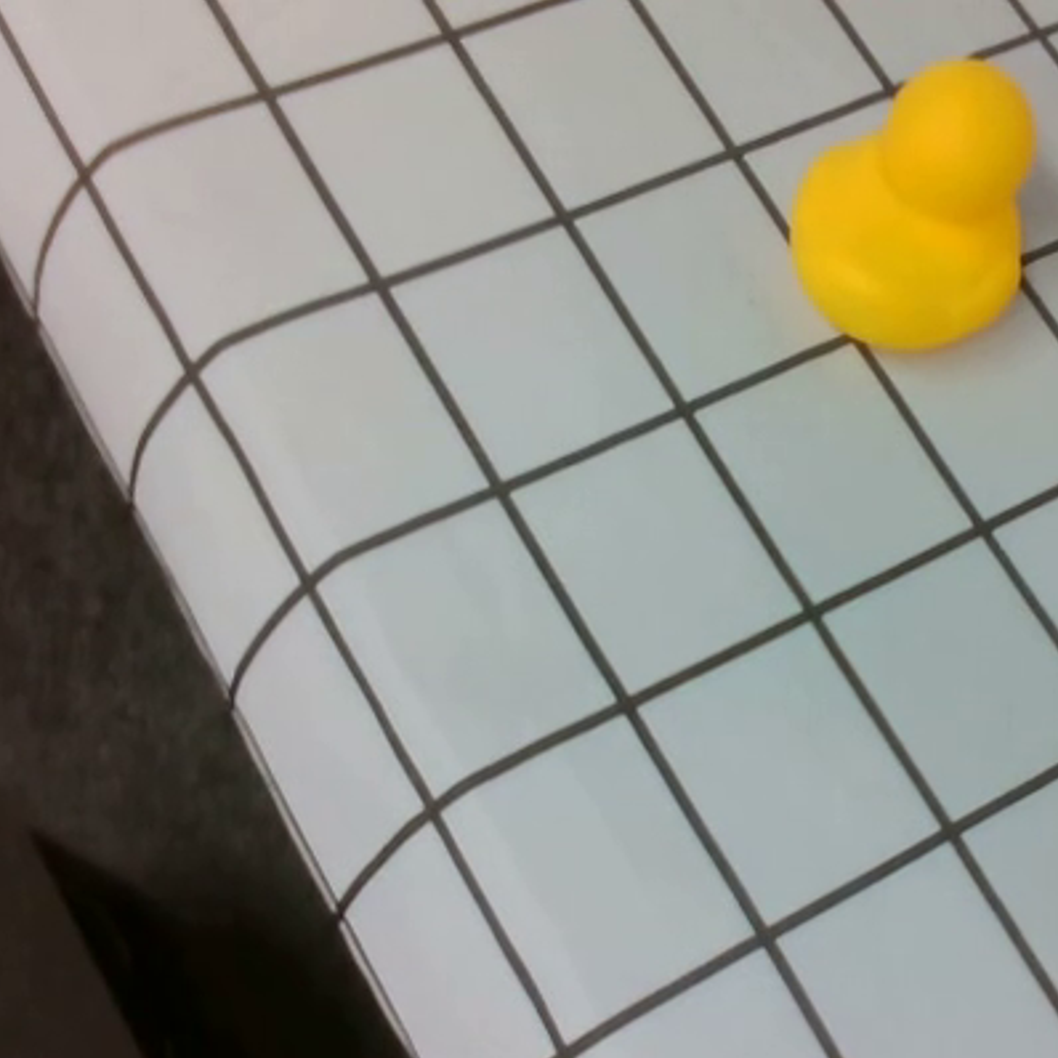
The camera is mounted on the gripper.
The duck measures 0.044 meters across.
